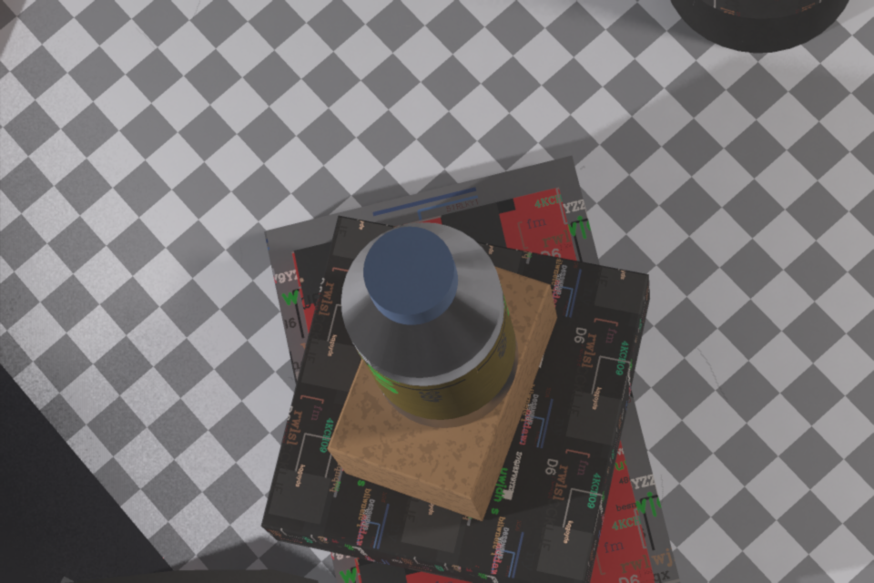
1. Is pixel (619, 167) less than 58 inches away from where the picture was taken?
yes
2. Is pixel (659, 338) less than 80 inches away from where the picture was taken?
yes
3. Is the bottle at (431, 323) less than 56 inches away from where the picture was taken?
yes
